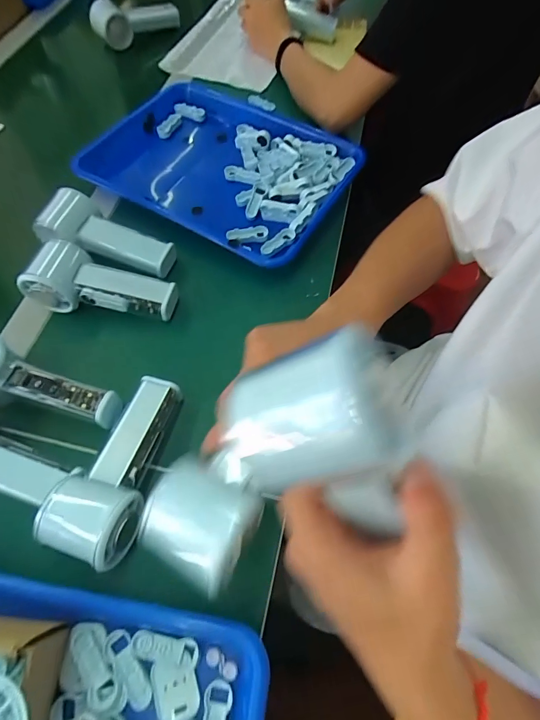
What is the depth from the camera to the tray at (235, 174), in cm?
49.7
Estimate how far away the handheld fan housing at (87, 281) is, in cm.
39.5
